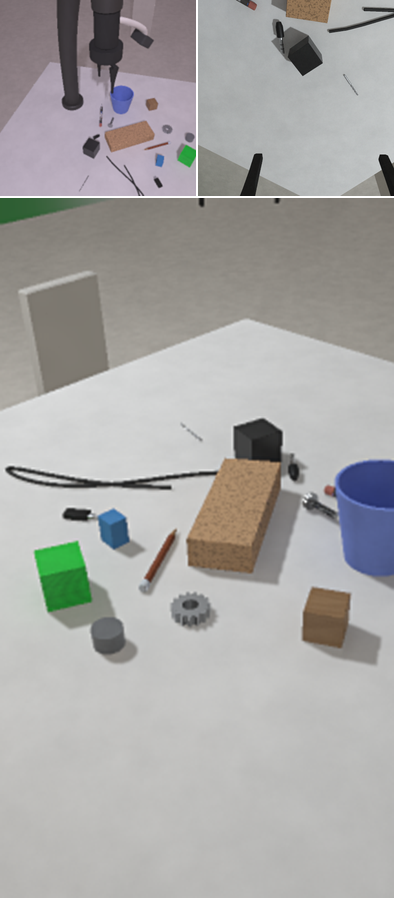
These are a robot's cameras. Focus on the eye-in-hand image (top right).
**Question:** What's the range from the camera to the drill bit? (Unit: cm) Roughly is fine. Just the number.
**Answer:** 42

**Question:** Suppose you drive the end effector forward by 10 cm. Would you still come up short of the cube at x=305, y=56? Answer yes or no.
**Answer:** yes

**Question:** How far forward along the gripper's axis does the plug sit relative to the gripper's fingertips? (Unit: cm) Roughly is fine. Just the number.
**Answer:** 28

